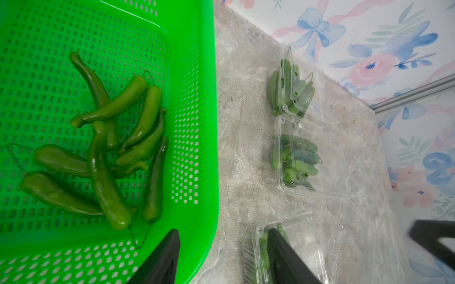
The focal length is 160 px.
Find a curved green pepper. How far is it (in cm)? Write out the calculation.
Pixel: (130, 95)
Opposite edges: (85, 123), (147, 82)
Size in the image = √((147 − 85)² + (123 − 82)²) = 74 px
Physical size ≈ 8.4 cm
Distance from the camera = focal length × physical size ÷ size in the image = 160 × 8.4 ÷ 74 = 18.2 cm
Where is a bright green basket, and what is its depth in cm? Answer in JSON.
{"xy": [127, 36], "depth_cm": 24.3}
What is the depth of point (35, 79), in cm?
18.0
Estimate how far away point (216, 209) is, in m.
0.147
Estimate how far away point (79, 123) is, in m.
0.163
